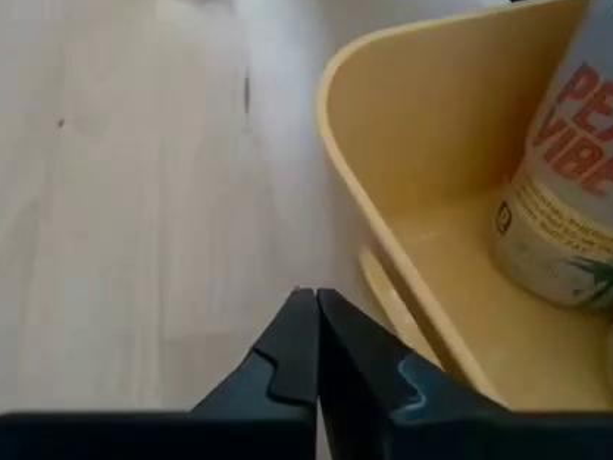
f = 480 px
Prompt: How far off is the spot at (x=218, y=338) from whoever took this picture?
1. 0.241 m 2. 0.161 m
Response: 2. 0.161 m

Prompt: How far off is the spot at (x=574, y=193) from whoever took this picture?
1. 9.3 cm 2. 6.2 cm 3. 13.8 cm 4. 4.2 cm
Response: 3. 13.8 cm

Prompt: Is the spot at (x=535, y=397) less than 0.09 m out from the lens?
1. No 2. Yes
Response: 1. No

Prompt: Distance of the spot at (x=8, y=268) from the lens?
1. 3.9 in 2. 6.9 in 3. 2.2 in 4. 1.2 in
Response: 2. 6.9 in

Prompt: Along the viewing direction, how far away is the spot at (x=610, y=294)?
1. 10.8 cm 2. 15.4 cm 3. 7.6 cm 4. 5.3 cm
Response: 2. 15.4 cm

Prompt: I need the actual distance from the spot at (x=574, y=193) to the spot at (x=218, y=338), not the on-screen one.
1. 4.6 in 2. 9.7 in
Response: 1. 4.6 in

